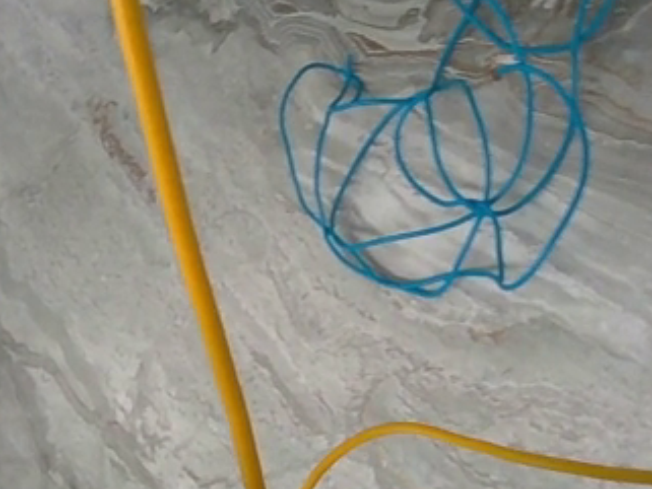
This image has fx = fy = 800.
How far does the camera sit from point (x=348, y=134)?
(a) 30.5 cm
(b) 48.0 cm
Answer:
a
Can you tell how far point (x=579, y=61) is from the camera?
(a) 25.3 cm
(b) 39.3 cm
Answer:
a
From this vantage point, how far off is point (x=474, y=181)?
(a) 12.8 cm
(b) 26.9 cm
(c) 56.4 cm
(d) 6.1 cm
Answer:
b
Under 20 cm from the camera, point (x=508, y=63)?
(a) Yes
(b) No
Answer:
b
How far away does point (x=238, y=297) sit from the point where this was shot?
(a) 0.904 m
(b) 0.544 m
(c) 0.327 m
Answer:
c
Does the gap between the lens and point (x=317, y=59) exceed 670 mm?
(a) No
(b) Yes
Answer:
a
